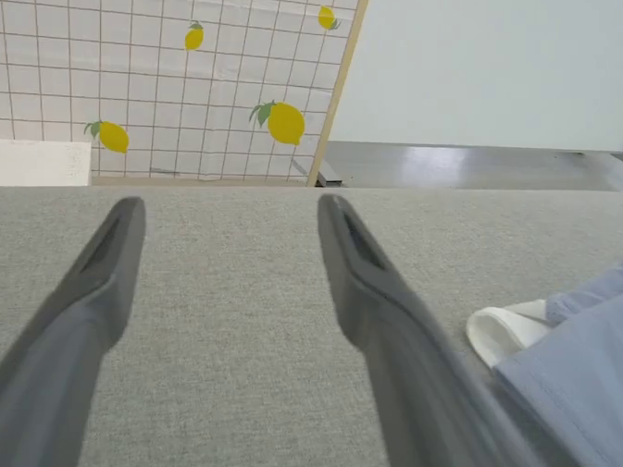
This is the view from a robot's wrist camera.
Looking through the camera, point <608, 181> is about 1603 mm away.
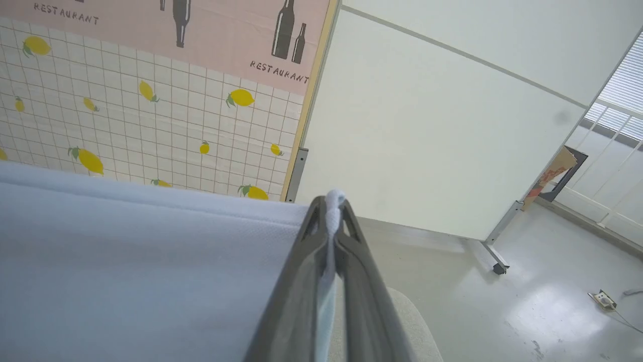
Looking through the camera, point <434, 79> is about 933 mm away.
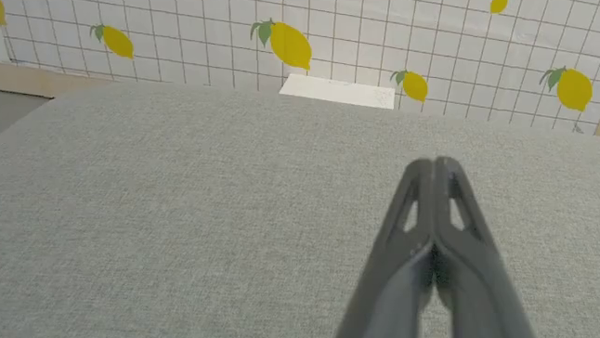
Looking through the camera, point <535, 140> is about 385 mm away.
